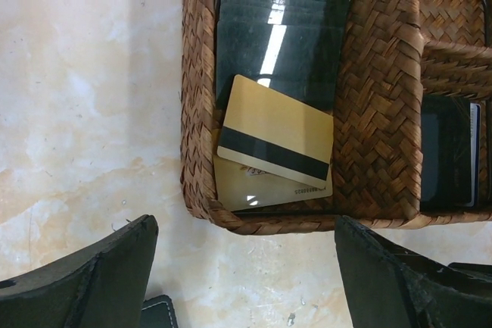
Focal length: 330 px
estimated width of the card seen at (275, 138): 0.053 meters
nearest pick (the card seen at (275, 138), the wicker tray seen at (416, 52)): the wicker tray
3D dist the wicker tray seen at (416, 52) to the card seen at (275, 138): 0.092 meters
